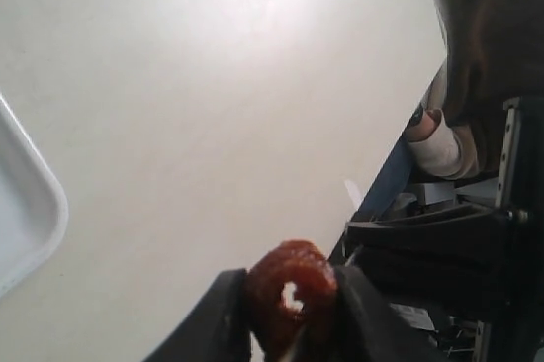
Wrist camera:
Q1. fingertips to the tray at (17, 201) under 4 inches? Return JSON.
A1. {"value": false}

